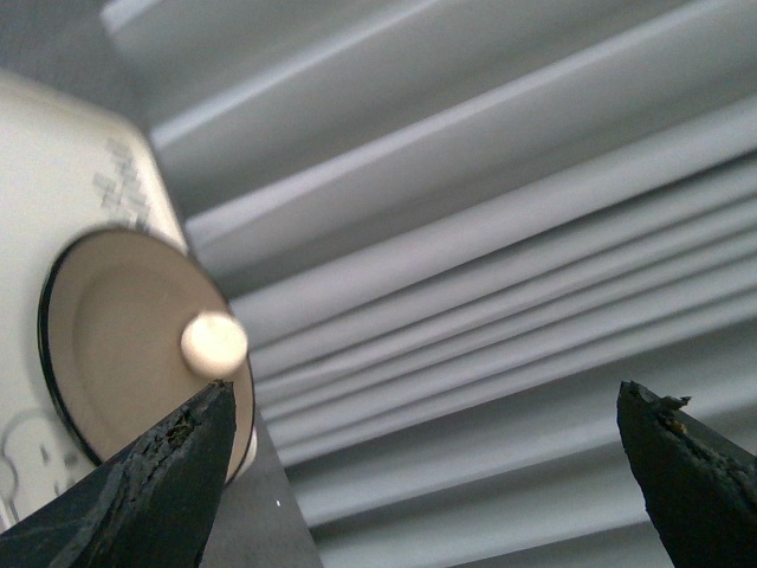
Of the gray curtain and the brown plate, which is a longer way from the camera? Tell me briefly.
The gray curtain is deeper.
